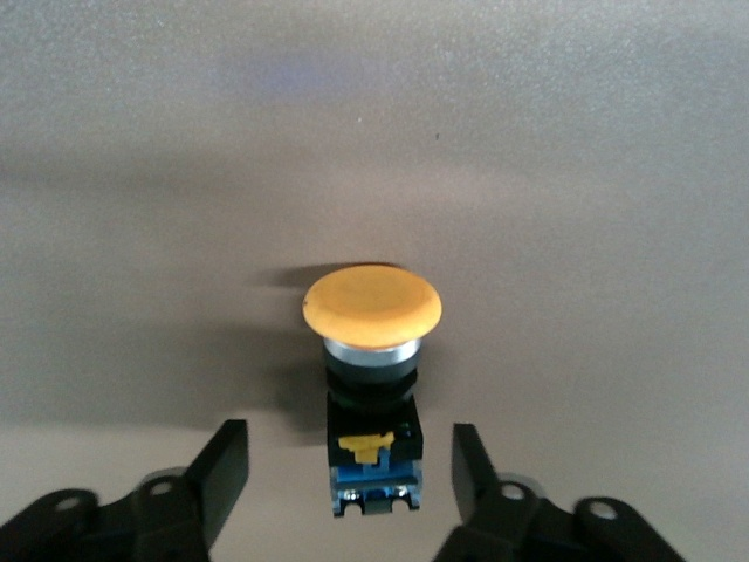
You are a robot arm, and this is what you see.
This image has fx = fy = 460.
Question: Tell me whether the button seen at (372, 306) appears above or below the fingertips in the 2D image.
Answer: In the 2D image, the button seen at (372, 306) is above the fingertips.

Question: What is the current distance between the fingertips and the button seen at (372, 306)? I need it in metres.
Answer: About 0.074 metres straight-line.

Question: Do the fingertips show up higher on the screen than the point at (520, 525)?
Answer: Yes.

